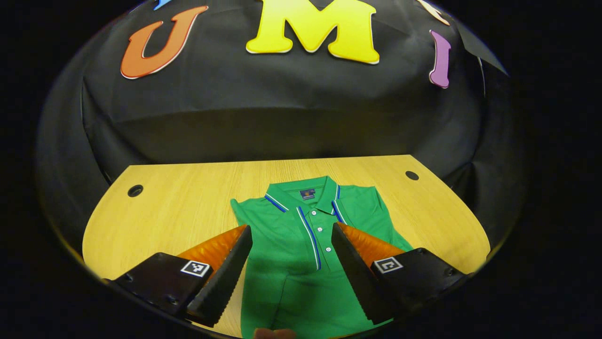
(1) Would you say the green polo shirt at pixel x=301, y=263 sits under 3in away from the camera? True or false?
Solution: false
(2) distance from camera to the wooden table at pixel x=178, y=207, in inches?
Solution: roughly 9.7in
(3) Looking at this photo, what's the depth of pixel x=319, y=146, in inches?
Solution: roughly 16.6in
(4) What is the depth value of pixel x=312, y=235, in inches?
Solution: roughly 9.1in
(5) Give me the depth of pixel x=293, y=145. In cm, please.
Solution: roughly 40.4cm
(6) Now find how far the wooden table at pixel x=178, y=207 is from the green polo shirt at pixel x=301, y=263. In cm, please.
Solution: roughly 28.5cm
